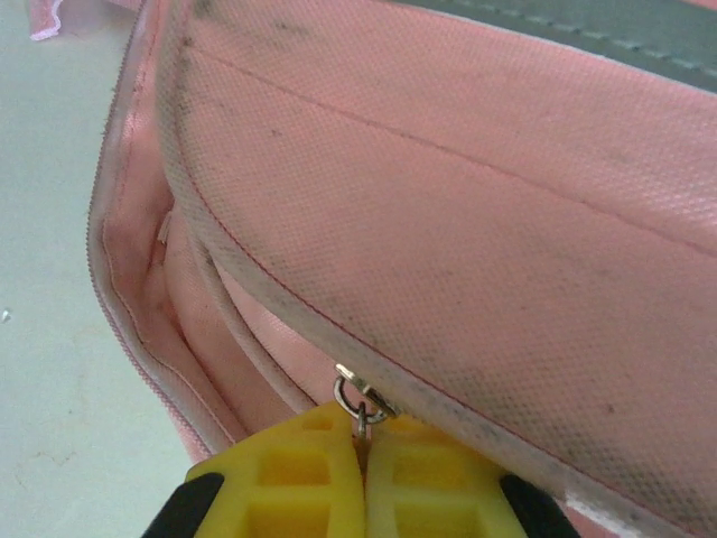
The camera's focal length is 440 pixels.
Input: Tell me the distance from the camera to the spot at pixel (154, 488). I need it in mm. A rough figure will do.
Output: About 193 millimeters.
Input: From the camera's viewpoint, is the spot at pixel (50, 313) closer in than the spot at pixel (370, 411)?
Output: Nope.
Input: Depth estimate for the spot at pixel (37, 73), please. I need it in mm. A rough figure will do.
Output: About 206 millimeters.
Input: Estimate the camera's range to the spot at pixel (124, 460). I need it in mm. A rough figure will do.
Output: About 197 millimeters.
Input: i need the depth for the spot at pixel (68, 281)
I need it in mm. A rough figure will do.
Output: About 203 millimeters.
